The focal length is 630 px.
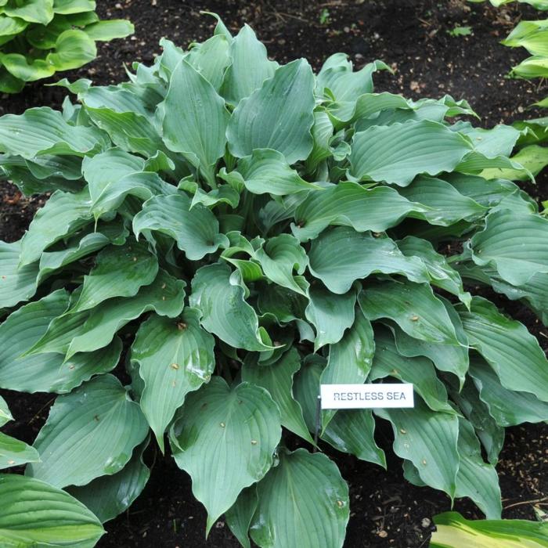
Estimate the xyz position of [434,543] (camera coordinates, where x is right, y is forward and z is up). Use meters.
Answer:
(0.53, 2.07, -0.88)

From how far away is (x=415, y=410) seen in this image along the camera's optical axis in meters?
2.40

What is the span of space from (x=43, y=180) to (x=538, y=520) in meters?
2.56

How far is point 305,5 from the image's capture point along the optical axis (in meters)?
4.68

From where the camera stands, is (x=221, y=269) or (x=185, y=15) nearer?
(x=221, y=269)

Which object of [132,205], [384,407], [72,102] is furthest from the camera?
[72,102]

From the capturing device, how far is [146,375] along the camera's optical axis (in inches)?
88.1

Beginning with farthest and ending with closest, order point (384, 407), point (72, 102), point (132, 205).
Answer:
point (72, 102)
point (132, 205)
point (384, 407)

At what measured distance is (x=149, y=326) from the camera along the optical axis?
7.89 ft

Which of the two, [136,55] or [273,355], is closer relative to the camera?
[273,355]

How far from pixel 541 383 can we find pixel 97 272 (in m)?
1.78

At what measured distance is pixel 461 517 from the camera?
6.86 feet

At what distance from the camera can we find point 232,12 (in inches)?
183

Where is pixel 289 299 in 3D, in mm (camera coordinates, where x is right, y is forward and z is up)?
(61, 2543, -102)

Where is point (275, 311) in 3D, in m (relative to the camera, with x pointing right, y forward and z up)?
(0.00, 2.48, -0.15)

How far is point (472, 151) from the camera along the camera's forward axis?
2.60 metres

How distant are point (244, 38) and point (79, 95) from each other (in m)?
0.81

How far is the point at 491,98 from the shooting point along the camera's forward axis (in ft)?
13.8

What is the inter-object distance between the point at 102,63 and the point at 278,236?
8.30 ft

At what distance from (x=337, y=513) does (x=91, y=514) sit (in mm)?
843

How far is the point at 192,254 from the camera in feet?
7.94

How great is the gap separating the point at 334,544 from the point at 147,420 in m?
0.78

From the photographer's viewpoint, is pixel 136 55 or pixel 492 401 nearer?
pixel 492 401
